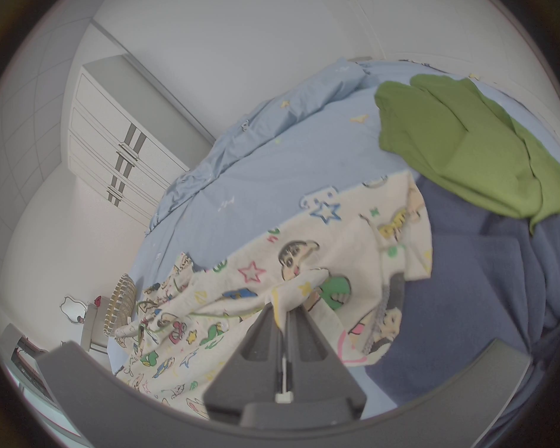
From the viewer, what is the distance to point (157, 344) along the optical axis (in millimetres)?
168

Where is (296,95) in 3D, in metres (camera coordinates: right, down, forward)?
(0.051, -0.393, 0.384)

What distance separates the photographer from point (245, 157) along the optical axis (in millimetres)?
475

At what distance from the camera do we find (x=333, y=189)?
187 mm

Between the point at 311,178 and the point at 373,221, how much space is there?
12.8cm

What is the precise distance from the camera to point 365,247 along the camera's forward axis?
95 millimetres

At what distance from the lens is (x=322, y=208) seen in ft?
0.467

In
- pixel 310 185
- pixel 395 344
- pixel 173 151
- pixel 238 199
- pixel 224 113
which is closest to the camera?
pixel 395 344

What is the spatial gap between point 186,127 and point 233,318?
1.695 metres

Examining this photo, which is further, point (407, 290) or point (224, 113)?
point (224, 113)

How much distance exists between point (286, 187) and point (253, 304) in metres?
0.178

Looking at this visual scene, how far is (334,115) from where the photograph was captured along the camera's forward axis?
0.302 meters

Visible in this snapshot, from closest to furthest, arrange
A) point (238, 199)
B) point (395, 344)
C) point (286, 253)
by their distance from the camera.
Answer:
point (395, 344) → point (286, 253) → point (238, 199)

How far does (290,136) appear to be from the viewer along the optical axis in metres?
0.361

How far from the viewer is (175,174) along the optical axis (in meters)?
1.185

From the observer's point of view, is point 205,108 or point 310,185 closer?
point 310,185

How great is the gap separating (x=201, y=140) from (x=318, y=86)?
54.92 inches

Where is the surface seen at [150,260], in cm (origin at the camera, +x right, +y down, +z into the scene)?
(-55.6, 15.8, 53.0)

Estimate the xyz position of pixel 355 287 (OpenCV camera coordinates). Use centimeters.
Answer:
(5.2, 4.3, 9.5)

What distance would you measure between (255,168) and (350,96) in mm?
326

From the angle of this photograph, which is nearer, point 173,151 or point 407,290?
point 407,290

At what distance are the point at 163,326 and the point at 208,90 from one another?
1.662 metres

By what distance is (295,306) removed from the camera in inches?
3.16
